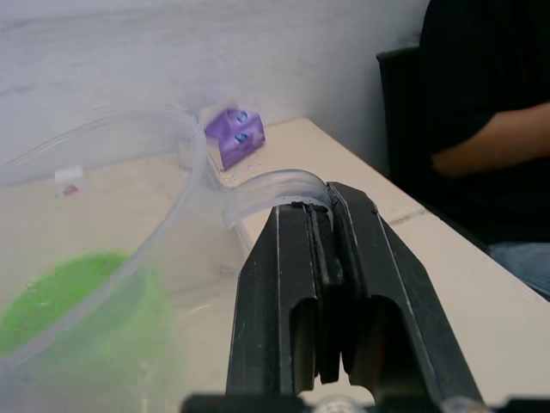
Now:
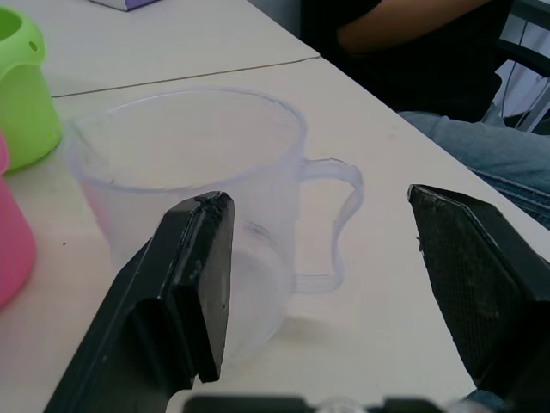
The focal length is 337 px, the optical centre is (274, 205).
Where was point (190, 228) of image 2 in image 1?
on the gripper
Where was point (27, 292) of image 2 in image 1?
out of view
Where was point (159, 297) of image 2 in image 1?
on the gripper
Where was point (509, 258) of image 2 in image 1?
on the gripper
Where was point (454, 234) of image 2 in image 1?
on the gripper
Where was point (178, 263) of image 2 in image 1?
on the gripper
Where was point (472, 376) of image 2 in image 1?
on the gripper
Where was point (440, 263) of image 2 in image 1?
on the gripper
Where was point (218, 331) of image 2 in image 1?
on the gripper
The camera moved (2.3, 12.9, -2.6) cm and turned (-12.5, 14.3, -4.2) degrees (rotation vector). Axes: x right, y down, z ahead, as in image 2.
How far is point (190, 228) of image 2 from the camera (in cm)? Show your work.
Match in image 1: it moves with the camera, so can't triangulate
Estimated depth ≈ 7.0 cm
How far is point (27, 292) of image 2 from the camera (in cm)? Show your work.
Match in image 1: out of view, so can't triangulate
Estimated depth ≈ 17.7 cm
